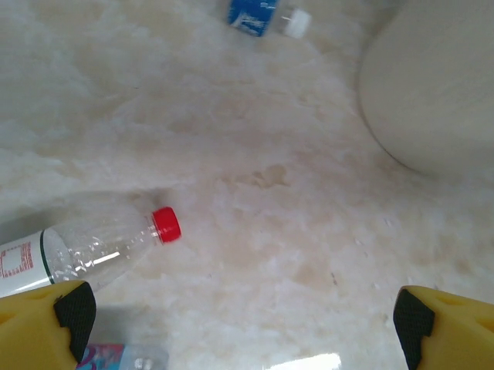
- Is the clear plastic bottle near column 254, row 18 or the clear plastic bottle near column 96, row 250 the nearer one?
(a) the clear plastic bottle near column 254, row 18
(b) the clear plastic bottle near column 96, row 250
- (b)
